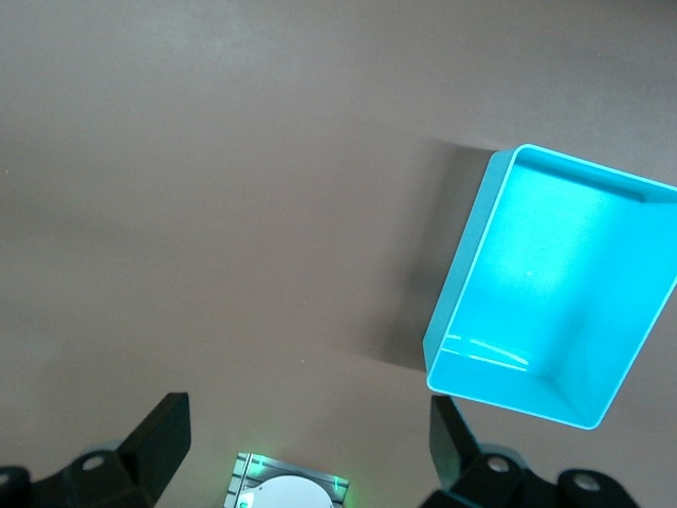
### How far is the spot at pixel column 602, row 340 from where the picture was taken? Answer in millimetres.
Depth: 557 mm.

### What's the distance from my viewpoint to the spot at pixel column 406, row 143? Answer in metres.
It's 0.542 m away.

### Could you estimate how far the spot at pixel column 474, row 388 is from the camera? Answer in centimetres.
55.1 cm from the camera.

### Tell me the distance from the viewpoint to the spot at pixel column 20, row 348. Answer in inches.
Estimated at 25.3 in.

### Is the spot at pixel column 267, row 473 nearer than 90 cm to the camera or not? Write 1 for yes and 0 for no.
1

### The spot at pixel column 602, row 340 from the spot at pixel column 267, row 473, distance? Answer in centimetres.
Looks like 56.9 cm.

